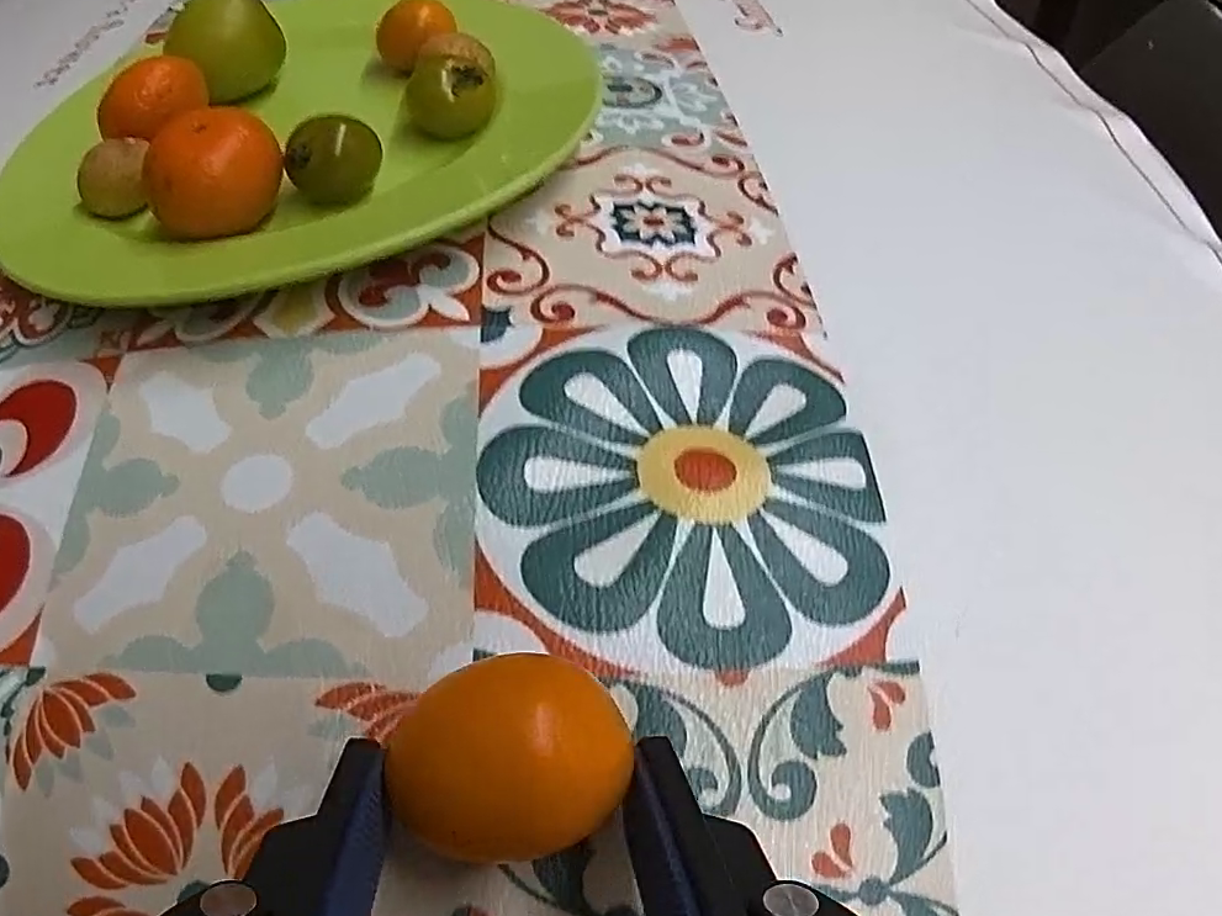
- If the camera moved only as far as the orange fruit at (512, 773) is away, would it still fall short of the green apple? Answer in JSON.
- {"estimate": "yes"}
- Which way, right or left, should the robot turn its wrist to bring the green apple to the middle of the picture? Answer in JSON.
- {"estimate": "left"}
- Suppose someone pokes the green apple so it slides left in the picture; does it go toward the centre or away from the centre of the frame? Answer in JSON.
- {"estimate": "away from the centre"}
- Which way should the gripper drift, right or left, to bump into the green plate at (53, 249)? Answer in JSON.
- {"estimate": "left"}
